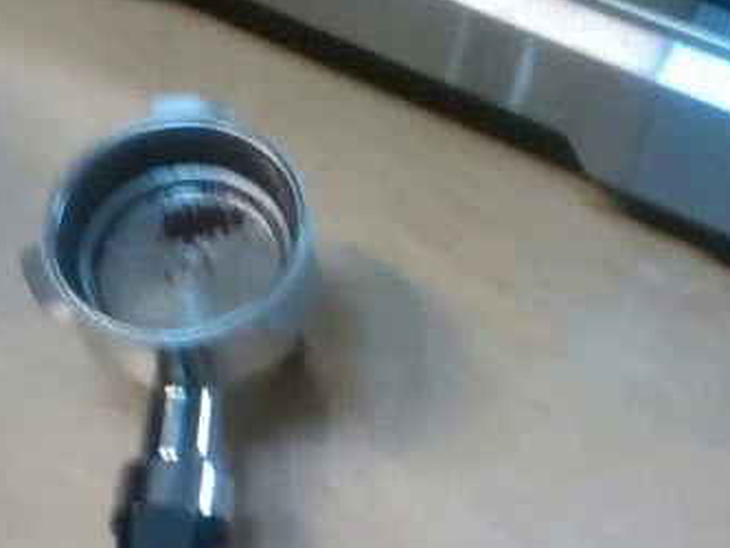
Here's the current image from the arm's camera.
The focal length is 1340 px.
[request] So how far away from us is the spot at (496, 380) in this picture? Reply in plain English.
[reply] Measured from the camera, the spot at (496, 380) is 34.5 cm away.
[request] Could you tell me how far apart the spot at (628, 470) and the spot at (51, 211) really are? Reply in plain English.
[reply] The real-world distance between the spot at (628, 470) and the spot at (51, 211) is approximately 15.1 cm.
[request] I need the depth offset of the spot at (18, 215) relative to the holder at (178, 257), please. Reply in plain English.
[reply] The spot at (18, 215) is farther from the camera than the holder at (178, 257) by 6.7 cm.
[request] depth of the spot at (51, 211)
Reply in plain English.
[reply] The distance between the lens and the spot at (51, 211) is 29.5 cm.
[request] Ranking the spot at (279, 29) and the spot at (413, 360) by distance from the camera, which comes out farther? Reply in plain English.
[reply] As for the spot at (279, 29) and the spot at (413, 360), the farther away is the spot at (279, 29).
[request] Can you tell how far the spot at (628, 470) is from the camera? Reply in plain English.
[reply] The spot at (628, 470) lies at roughly 32.9 cm from the camera.
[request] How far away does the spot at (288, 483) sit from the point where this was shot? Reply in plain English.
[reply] The distance between the lens and the spot at (288, 483) is 32.9 cm.
